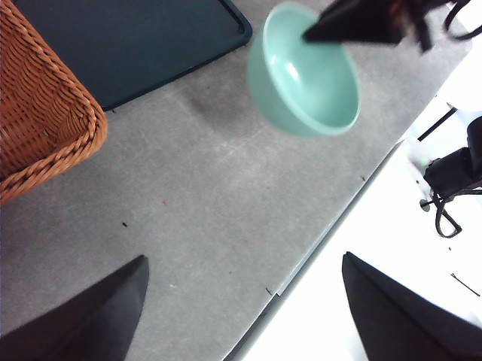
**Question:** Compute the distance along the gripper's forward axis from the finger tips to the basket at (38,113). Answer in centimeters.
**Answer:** Around 20.3 cm

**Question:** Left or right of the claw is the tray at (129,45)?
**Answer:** Left

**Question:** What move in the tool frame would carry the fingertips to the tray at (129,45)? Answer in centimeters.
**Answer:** Left by 13.4 cm, then up by 7.9 cm, then forward by 31.5 cm

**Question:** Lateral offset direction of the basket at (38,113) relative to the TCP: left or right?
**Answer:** Left

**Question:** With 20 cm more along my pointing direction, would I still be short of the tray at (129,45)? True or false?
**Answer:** True

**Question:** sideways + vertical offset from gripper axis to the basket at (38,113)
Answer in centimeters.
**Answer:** Left by 18.7 cm, then up by 2.0 cm

